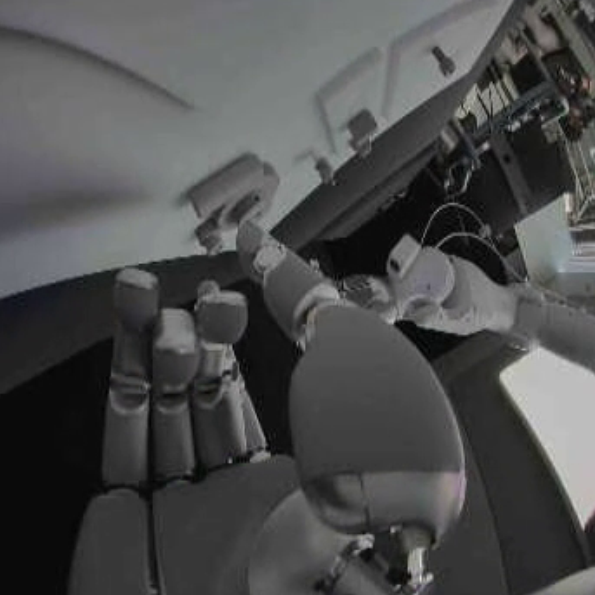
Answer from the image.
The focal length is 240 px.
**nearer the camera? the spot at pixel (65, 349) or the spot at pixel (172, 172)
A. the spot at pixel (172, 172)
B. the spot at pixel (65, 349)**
A

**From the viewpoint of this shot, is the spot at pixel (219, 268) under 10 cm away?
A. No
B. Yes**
A

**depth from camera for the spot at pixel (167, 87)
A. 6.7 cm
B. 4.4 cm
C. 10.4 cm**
A

